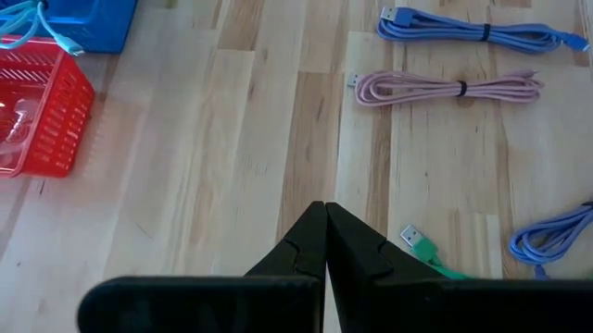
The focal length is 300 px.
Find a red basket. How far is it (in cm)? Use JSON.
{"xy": [46, 89], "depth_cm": 22.9}
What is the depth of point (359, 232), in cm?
7.9
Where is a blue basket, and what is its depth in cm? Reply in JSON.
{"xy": [94, 21], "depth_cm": 25.5}
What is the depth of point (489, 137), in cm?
25.9
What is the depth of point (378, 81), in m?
0.257
